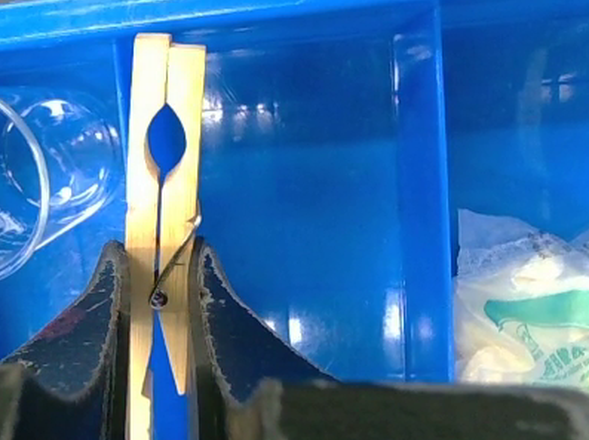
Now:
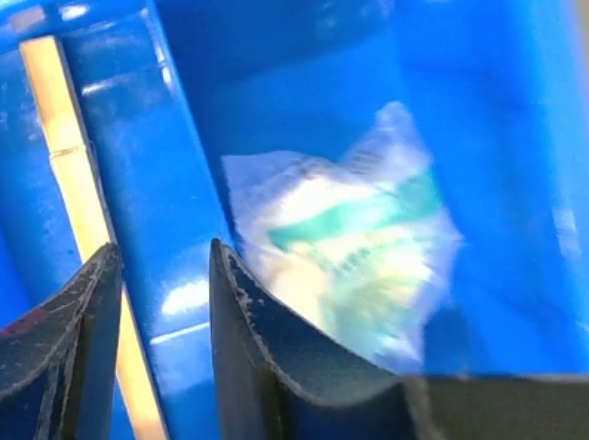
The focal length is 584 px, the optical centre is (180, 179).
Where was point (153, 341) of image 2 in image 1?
hidden
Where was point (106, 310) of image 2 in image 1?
on the gripper
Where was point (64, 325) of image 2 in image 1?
on the gripper
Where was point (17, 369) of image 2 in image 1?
on the gripper
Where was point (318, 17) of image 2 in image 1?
[576, 83]
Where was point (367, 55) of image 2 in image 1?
out of view
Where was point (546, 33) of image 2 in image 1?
out of view
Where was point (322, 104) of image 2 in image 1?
[554, 177]
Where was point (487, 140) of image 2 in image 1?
out of view
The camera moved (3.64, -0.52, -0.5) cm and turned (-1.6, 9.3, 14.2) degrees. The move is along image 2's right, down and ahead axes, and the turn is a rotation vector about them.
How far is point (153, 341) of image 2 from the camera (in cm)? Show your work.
In image 1: hidden, so can't triangulate
Depth by eye ≈ 23.4 cm
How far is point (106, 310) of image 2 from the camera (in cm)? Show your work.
In image 1: it moves with the camera, so can't triangulate
Depth by eye ≈ 11.3 cm
